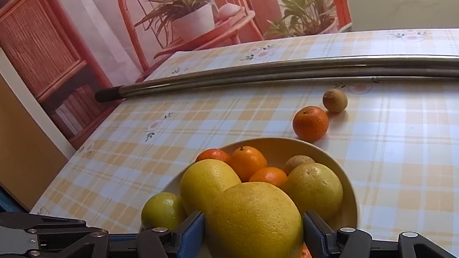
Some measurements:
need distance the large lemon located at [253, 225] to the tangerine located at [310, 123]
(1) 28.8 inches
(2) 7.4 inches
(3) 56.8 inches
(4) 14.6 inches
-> (2) 7.4 inches
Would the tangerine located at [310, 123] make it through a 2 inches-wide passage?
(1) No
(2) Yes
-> (2) Yes
